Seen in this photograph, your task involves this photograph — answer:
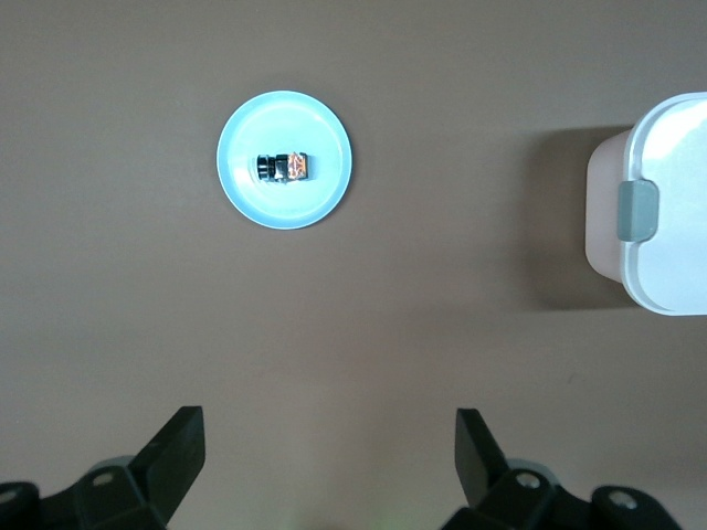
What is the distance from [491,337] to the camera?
0.635 metres

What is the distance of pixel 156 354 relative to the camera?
2.115 feet

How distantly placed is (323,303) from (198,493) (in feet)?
1.216

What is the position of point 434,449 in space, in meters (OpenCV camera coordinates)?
(0.120, 0.279, 0.661)

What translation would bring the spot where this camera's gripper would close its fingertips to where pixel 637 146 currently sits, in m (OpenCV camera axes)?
(0.312, -0.195, 0.291)

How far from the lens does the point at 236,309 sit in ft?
2.080

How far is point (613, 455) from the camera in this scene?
0.660m

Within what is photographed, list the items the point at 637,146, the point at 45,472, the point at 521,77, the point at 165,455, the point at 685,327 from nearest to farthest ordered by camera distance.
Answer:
1. the point at 165,455
2. the point at 637,146
3. the point at 521,77
4. the point at 685,327
5. the point at 45,472

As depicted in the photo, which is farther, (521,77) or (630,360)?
(630,360)

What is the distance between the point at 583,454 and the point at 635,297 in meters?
0.313

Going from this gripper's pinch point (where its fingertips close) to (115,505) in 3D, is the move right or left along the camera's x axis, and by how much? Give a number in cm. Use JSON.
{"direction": "left", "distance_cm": 4.4}

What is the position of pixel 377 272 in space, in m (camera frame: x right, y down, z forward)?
(0.029, 0.003, 0.624)

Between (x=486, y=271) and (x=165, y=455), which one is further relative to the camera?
(x=486, y=271)

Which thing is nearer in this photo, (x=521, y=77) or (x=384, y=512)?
(x=521, y=77)

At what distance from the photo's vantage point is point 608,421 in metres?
0.652

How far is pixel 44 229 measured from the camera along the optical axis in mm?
620

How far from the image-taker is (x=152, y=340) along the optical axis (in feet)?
2.105

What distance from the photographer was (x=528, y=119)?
59.2 centimetres

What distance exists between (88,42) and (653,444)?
1015 mm

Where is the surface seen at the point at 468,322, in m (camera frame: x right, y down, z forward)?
(0.166, 0.079, 0.633)

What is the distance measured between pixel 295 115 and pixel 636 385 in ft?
2.112

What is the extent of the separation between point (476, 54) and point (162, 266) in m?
0.535

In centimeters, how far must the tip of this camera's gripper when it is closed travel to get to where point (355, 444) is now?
53.9

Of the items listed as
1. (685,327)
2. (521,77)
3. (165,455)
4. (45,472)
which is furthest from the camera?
(45,472)

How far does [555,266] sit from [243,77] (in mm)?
517

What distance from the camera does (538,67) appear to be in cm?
58.2

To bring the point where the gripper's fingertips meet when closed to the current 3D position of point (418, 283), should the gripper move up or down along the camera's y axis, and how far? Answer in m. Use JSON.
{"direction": "up", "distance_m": 0.043}
